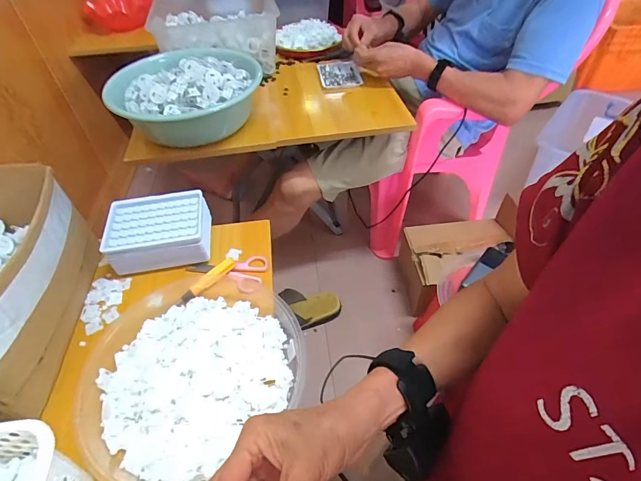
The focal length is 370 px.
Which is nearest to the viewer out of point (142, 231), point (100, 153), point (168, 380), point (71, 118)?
point (168, 380)

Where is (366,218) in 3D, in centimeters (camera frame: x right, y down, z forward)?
(14.9, -7.2, 119.2)

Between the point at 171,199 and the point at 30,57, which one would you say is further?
the point at 30,57

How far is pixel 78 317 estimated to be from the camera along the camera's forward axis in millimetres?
483

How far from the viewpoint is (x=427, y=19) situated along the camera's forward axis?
108.1 cm

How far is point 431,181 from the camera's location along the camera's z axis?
3.834ft

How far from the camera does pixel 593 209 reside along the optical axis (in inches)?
7.82

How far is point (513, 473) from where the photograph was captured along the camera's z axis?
0.759ft

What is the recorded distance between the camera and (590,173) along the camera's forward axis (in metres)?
0.225

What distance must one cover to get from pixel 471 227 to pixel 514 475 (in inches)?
33.72

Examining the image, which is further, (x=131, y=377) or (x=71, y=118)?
(x=71, y=118)

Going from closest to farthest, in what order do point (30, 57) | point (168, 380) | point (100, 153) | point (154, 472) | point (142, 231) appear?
point (154, 472)
point (168, 380)
point (142, 231)
point (30, 57)
point (100, 153)

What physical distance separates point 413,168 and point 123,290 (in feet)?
2.381

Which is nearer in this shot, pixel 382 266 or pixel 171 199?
pixel 171 199

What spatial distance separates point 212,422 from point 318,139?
574 mm

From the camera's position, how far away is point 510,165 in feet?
4.268

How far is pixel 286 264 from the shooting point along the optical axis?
1.170m

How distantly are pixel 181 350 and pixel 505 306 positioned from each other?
348mm

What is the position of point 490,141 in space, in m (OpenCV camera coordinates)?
(0.470, -0.272, 1.020)

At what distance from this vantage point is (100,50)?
3.286 ft

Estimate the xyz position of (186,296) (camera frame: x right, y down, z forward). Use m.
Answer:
(-0.178, 0.075, 0.490)

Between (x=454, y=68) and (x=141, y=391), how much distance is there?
82.0cm

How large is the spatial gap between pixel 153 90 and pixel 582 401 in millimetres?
770
